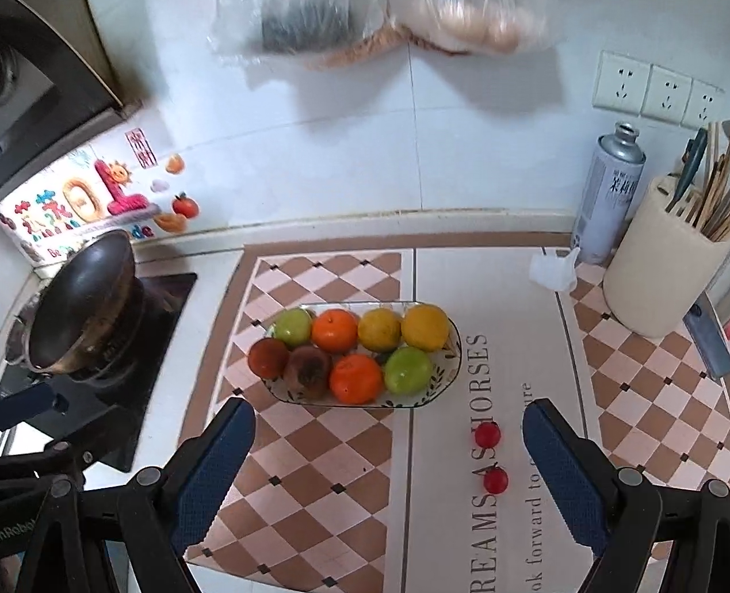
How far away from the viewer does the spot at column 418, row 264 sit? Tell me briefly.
About 56.9 centimeters.

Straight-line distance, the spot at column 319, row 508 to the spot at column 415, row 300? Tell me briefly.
They're about 32.2 centimeters apart.

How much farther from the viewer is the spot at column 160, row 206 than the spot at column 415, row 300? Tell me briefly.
Looks like 8.1 centimeters.

